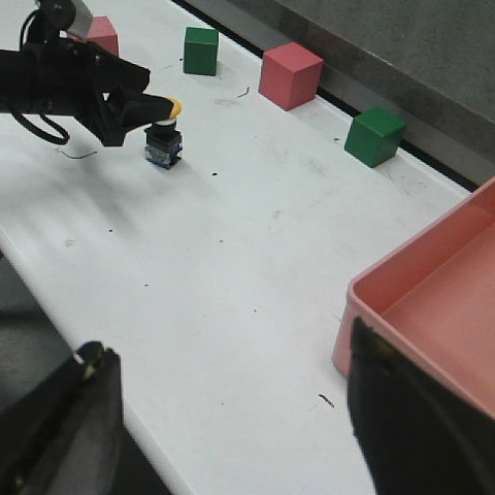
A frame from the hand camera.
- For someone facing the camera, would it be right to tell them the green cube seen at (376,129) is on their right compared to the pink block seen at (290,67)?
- no
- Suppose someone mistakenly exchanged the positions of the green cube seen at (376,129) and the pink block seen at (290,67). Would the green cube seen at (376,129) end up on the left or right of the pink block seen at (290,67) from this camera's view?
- left
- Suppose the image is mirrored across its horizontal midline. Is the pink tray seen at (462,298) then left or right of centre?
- right
